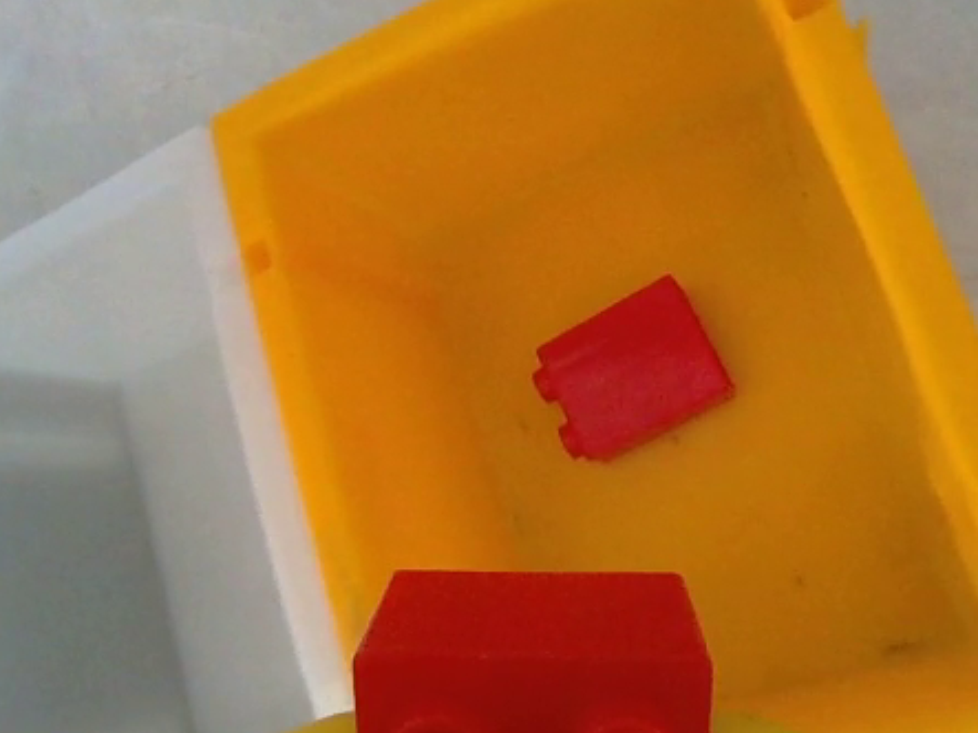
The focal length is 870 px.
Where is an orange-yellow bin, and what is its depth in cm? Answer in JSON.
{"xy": [643, 100], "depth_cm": 20.8}
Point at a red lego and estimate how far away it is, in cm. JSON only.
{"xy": [535, 705], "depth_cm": 7.6}
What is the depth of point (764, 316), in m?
0.215
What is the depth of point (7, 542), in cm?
23.6
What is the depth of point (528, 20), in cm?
16.8
